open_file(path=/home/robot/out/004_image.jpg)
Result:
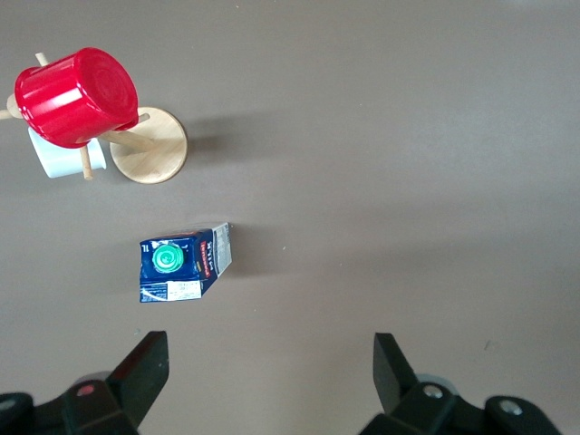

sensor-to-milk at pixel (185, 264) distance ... 408 mm
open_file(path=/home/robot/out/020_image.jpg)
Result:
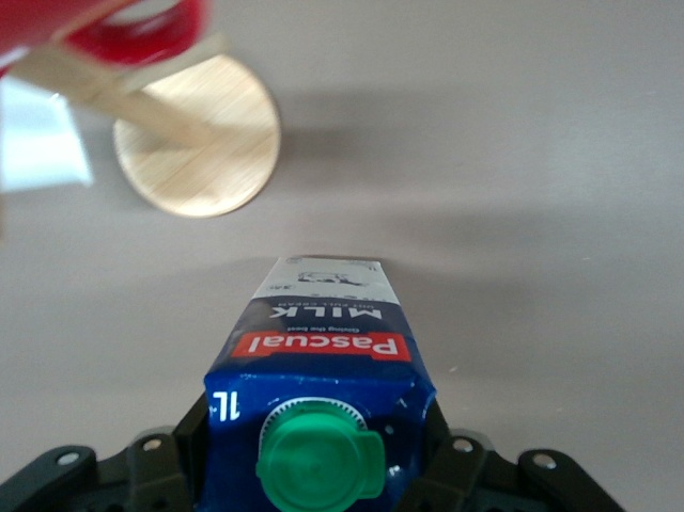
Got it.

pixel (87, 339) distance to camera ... 348 mm
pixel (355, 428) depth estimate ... 113 mm
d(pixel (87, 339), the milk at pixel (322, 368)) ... 313 mm
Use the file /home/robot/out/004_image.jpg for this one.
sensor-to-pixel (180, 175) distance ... 593 mm
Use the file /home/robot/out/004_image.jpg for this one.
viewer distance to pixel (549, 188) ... 603 mm
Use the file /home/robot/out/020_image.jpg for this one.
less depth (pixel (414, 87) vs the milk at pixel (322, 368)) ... the milk at pixel (322, 368)
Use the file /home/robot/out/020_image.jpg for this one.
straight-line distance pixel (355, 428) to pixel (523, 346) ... 285 mm
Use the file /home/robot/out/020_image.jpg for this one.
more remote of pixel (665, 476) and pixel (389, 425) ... pixel (665, 476)
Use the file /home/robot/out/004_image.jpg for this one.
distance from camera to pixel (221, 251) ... 530 mm
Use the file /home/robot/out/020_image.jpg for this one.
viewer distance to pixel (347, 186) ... 334 mm
